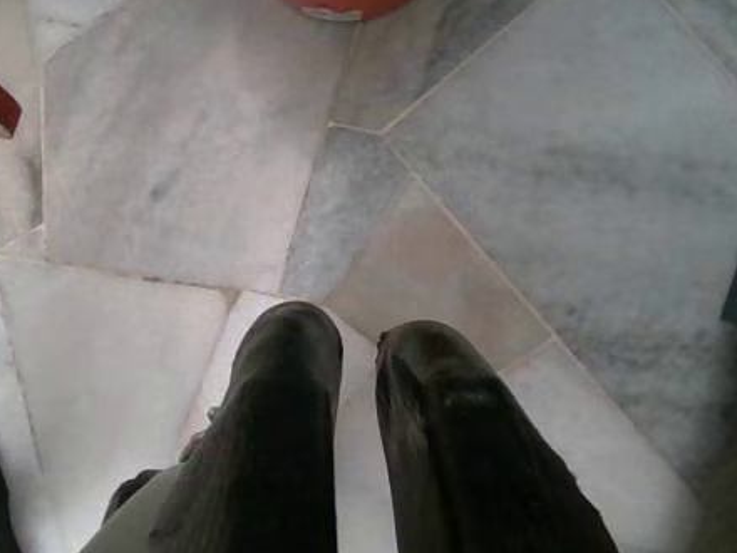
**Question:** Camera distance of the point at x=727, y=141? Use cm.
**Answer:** 69.3

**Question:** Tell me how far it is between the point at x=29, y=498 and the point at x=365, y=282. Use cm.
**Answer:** 38.7

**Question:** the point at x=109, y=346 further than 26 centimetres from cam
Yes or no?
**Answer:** yes

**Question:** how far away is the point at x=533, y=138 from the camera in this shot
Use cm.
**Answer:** 67.6

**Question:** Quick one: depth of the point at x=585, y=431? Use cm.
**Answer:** 66.0

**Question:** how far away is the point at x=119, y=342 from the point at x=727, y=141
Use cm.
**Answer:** 62.4

